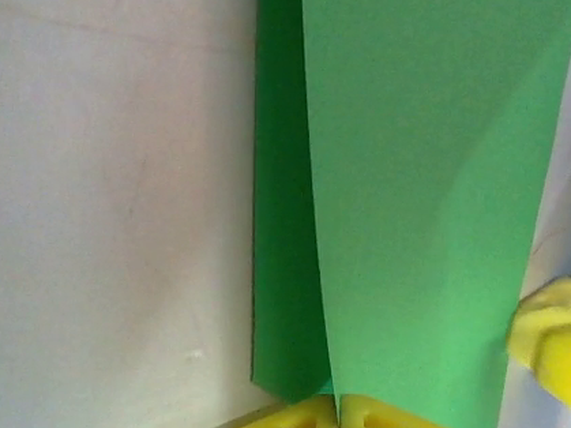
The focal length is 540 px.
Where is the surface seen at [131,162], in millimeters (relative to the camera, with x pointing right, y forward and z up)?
(-18, 64, 6)

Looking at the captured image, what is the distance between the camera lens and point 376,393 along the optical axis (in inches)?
4.18

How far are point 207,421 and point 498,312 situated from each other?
0.091m

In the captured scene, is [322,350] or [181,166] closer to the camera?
[181,166]

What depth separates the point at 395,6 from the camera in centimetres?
8.3

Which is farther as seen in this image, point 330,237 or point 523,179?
point 523,179

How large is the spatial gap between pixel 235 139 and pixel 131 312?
0.026 meters

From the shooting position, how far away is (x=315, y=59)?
75 mm

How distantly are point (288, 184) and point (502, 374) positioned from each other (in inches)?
4.42

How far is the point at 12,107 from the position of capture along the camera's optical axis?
0.054 metres

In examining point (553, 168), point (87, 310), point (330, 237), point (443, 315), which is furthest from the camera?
point (553, 168)

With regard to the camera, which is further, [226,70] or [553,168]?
[553,168]

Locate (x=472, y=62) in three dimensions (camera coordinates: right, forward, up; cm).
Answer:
(3.6, 10.1, 2.9)

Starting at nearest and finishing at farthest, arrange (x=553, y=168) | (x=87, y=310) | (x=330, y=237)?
(x=87, y=310) → (x=330, y=237) → (x=553, y=168)

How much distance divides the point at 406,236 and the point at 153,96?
5.6cm

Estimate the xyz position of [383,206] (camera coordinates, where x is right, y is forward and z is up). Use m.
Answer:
(0.017, 0.093, 0.001)

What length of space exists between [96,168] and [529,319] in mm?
129

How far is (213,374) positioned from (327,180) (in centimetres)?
3.4

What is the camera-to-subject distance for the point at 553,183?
0.155 meters

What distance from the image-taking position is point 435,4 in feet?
0.294

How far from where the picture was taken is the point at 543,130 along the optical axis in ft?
0.429

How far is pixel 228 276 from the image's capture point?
0.078m

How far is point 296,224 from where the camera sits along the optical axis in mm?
81
